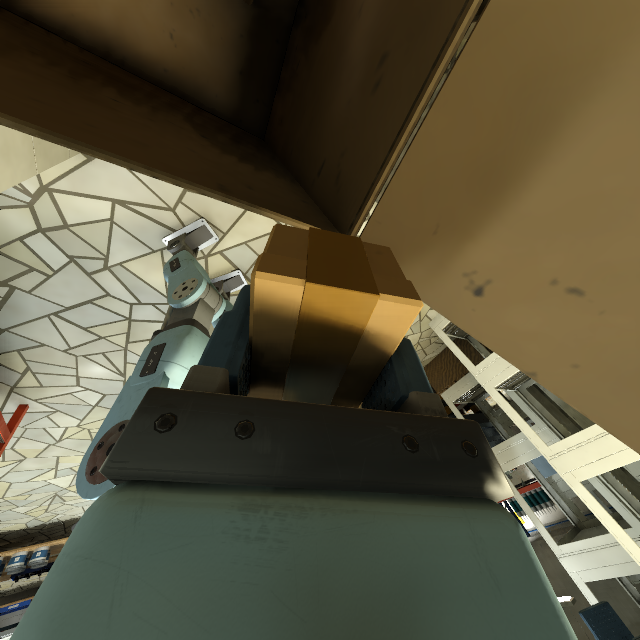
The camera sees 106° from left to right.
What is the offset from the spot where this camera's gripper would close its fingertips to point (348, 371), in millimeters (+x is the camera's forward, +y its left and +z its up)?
(-31, -15, -20)

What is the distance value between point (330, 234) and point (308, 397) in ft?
0.246

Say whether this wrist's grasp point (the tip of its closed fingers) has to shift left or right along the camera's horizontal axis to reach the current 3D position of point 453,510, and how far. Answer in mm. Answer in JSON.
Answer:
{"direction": "right", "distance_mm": 33}

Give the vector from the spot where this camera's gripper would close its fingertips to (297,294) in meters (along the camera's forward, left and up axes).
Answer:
(-0.057, 0.004, 0.010)

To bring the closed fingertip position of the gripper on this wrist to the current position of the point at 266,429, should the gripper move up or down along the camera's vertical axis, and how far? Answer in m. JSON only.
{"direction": "down", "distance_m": 0.025}

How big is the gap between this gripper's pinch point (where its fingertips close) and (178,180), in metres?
0.110

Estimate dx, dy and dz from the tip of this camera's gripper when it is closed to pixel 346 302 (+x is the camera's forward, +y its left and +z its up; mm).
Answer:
(-55, -11, 7)

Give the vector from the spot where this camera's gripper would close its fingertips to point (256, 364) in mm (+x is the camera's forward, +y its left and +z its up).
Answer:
(-34, 23, -16)

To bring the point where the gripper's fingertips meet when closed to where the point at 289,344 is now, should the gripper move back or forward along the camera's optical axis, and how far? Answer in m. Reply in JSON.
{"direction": "back", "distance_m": 0.042}

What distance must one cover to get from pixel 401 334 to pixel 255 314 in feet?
0.170

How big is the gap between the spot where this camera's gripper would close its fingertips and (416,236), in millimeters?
91

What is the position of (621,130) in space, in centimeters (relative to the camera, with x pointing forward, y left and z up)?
(10.3, -12.9, 8.1)

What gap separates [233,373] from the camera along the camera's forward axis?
7.6cm

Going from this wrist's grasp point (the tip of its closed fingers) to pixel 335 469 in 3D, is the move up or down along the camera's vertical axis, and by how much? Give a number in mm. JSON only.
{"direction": "down", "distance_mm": 33}

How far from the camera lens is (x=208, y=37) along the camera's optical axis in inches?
15.85

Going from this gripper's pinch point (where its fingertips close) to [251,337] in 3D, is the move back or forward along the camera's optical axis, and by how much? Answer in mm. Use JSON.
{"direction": "back", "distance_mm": 44}

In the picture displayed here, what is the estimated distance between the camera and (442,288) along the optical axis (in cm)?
15.7

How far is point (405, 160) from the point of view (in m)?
0.148

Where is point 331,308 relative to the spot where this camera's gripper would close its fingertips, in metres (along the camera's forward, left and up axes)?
(-0.053, -0.007, 0.006)
